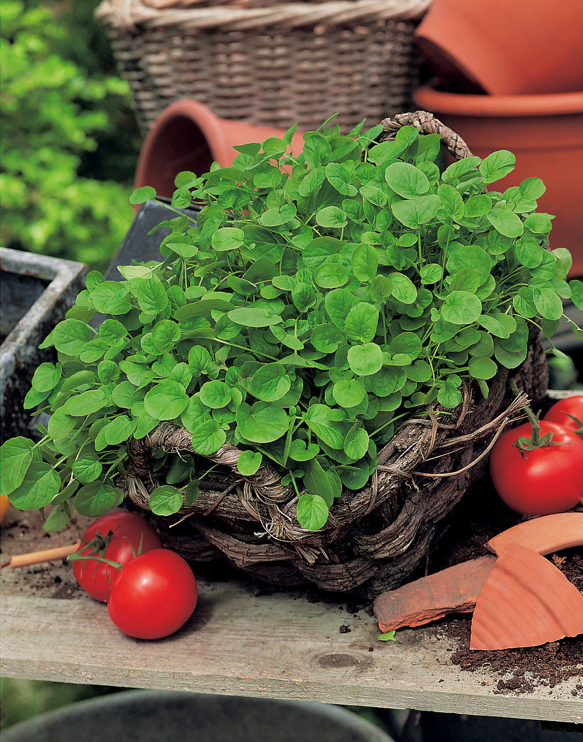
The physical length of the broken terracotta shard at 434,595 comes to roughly 9 cm.
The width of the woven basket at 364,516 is 30 cm.
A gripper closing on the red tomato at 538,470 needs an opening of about 7 cm.
